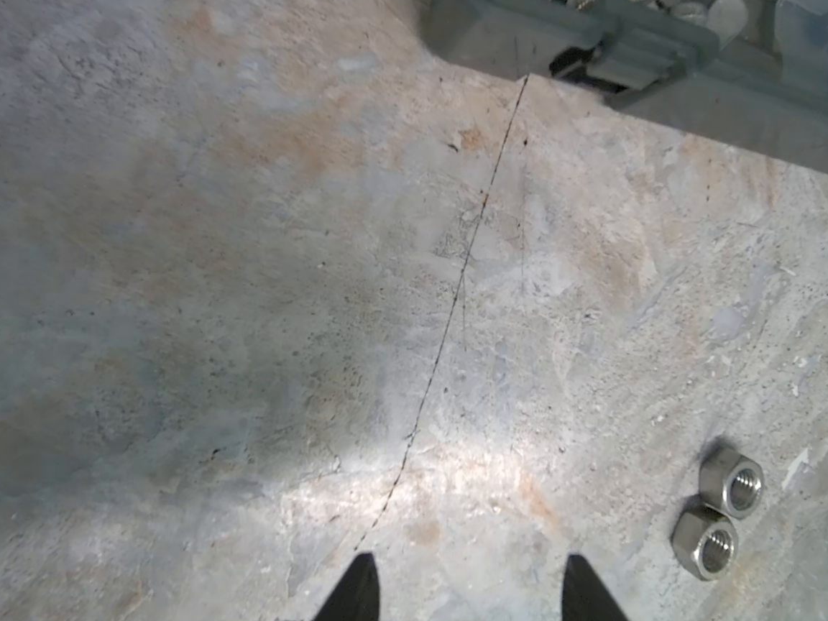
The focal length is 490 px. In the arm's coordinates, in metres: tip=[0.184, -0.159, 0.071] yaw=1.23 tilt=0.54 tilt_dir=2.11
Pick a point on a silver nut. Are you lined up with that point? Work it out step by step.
Silver nut: pixel (706, 534)
Spot straight below the gripper: (388, 453)
Gap right in the picture ≈ 0.126 m
Gap up in the picture ≈ -0.044 m
Picture right, in the arm's axes = (cos(yaw), sin(yaw)) = (cos(1.23), sin(1.23)) = (0.334, 0.942)
Picture up, in the arm's axes = (-sin(yaw), cos(yaw)) = (-0.942, 0.334)
Move = gap right × picture right + gap up × picture up = 0.126 × (0.334, 0.942) + (-0.044) × (-0.942, 0.334) = (0.084, 0.104) m
Target = tip + move = (0.184, -0.159) + (0.084, 0.104) = (0.268, -0.055) m
Distance to move = √(0.084² + 0.104²) = 0.134 m
Lined up (within 0.02 m)? 0.134 ≥ 0.02, so no
